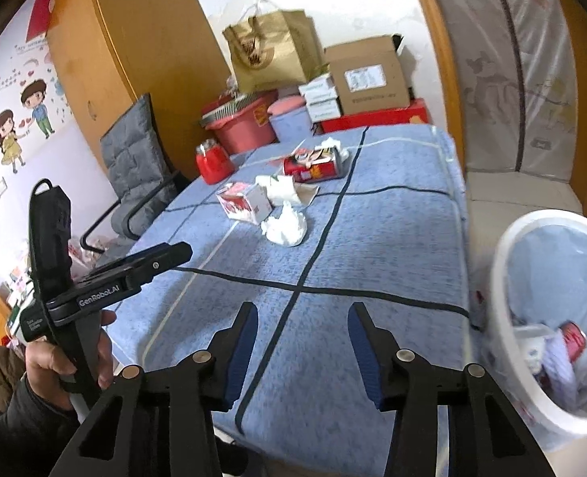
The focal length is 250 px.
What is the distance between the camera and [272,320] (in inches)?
8.39

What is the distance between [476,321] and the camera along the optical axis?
15.7cm

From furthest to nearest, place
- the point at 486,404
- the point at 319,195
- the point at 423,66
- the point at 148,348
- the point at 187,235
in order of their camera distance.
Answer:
1. the point at 423,66
2. the point at 187,235
3. the point at 319,195
4. the point at 148,348
5. the point at 486,404

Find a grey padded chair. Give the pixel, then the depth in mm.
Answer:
(134, 167), 692 mm

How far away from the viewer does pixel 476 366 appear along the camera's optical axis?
6.0 centimetres

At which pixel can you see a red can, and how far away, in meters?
(315,167), 0.362 meters

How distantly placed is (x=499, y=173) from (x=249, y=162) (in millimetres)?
1351

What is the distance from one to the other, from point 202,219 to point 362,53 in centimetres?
72.2

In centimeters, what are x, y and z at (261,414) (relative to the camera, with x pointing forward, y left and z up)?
(14.9, 2.5, -13.1)

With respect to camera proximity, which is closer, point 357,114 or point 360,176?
point 360,176

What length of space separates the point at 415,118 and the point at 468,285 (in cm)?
75.3

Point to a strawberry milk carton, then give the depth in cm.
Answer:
(244, 201), 33.5 cm

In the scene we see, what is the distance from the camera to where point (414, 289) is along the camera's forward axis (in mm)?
186

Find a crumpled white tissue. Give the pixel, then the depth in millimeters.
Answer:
(287,227), 277 millimeters

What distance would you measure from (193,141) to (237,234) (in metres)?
0.79

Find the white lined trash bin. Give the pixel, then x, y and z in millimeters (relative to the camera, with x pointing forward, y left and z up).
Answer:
(499,299), at (140, -163, -47)

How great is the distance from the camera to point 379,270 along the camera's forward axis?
0.698ft

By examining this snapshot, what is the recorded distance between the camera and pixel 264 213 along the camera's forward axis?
0.36 meters

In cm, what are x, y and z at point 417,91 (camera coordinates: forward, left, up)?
(75.6, -47.9, 58.7)

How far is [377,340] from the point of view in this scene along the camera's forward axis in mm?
83

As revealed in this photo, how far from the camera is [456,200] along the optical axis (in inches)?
10.45

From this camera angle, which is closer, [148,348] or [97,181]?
[148,348]
